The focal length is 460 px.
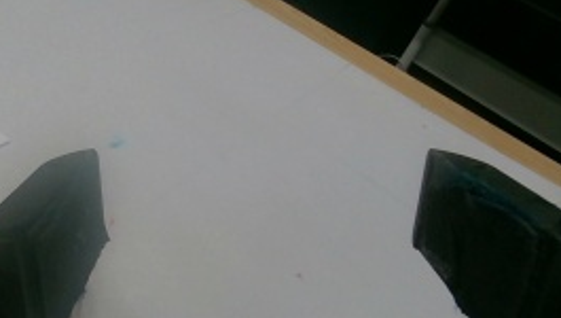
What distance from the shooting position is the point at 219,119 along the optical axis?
0.320m

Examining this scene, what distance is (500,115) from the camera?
160.1cm

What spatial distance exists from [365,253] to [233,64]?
0.192 m

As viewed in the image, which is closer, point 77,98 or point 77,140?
point 77,140

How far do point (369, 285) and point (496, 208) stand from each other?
191mm

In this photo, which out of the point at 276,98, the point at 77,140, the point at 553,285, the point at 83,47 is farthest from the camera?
the point at 276,98

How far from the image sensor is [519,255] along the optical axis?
2.97 inches

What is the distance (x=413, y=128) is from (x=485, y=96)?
132.5cm

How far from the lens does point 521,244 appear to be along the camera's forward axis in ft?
0.246

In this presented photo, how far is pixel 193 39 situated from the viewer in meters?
0.389

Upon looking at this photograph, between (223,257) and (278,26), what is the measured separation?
11.65 inches

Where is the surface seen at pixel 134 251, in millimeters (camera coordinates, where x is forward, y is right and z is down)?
(218, -72, 45)

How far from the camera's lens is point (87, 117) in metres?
0.272

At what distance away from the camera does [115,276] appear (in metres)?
0.204

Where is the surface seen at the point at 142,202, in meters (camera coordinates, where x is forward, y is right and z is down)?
(0.241, -0.075, 0.023)

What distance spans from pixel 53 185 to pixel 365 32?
1.795 metres

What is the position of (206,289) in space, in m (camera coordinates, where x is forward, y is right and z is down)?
(0.218, -0.036, 0.063)

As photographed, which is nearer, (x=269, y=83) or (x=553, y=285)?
(x=553, y=285)

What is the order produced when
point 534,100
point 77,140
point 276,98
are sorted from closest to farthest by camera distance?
1. point 77,140
2. point 276,98
3. point 534,100

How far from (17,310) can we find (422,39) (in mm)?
1693

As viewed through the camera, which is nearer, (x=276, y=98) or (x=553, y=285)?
(x=553, y=285)

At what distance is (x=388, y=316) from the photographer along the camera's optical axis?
25.0 centimetres

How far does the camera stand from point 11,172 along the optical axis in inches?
8.76
